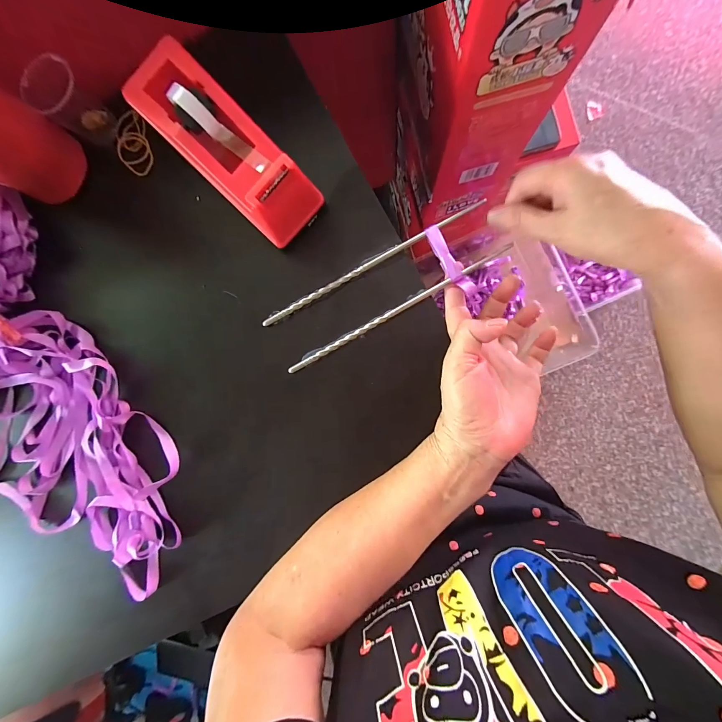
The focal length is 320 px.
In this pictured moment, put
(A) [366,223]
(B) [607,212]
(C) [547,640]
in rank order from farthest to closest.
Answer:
(A) [366,223] > (B) [607,212] > (C) [547,640]

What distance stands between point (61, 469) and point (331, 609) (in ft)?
1.00

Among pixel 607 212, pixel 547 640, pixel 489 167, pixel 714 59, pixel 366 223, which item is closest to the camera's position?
pixel 547 640

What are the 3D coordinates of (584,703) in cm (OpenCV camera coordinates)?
(11.3, 17.4, 16.3)

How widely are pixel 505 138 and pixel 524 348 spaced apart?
48.2 cm

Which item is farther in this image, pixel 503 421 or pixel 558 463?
pixel 558 463

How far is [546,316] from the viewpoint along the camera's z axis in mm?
735

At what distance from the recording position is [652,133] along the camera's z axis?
1.02m

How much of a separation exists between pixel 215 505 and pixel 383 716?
0.21 metres

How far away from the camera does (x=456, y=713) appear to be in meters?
0.17

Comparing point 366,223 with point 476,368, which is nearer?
point 476,368

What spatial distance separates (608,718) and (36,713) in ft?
3.40

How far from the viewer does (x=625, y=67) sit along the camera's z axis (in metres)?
1.02

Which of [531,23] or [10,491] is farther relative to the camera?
[10,491]

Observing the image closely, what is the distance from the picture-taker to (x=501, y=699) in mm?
176

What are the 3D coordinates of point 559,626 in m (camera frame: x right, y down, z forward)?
(0.119, 0.159, 0.192)

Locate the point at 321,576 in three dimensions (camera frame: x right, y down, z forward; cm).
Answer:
(-2.9, 15.8, 23.5)

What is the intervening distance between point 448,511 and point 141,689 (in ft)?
2.85

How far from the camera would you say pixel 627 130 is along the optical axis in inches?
40.30

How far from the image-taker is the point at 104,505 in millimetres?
303

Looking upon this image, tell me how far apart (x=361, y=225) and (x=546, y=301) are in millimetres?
606

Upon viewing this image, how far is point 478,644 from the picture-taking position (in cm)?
19.9

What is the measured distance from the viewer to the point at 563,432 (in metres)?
1.00
